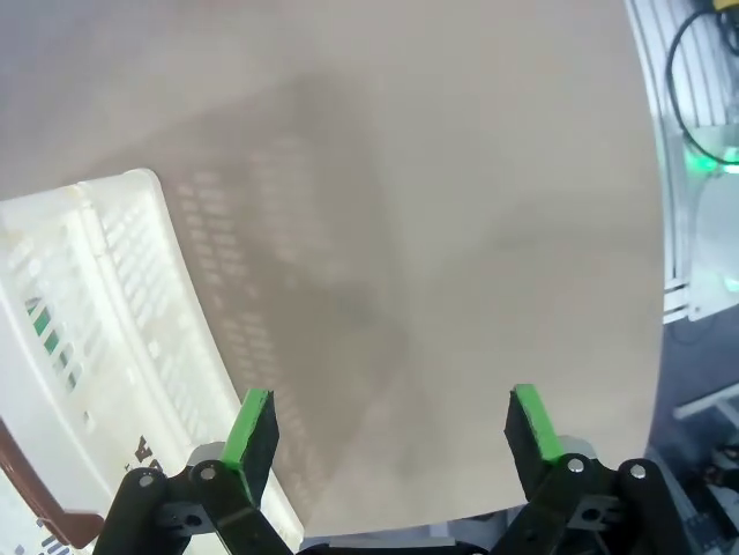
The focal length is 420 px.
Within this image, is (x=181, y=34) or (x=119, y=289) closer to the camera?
(x=119, y=289)

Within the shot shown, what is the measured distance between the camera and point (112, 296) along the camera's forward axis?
203mm

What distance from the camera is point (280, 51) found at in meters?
0.244

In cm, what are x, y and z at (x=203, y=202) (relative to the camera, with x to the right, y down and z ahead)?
(-11.7, -5.8, 27.9)

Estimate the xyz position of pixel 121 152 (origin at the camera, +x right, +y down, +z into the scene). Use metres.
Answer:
(-0.186, -0.100, 0.267)

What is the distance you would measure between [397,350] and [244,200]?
155 mm

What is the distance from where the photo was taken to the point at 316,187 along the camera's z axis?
0.897 feet

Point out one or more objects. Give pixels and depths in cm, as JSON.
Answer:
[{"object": "cream-white slotted plastic shopping basket", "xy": [106, 303], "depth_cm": 19.9}]

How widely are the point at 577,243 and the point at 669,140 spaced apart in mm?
243

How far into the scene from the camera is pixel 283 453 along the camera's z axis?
34.8 centimetres

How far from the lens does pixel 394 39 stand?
24.0 cm

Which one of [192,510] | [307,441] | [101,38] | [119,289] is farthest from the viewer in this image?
[307,441]

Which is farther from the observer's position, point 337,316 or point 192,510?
point 337,316

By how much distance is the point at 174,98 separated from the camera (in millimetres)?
255

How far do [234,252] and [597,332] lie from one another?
28.5cm

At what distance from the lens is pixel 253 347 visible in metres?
0.314

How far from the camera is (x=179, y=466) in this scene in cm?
23.0

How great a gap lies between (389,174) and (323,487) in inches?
11.11
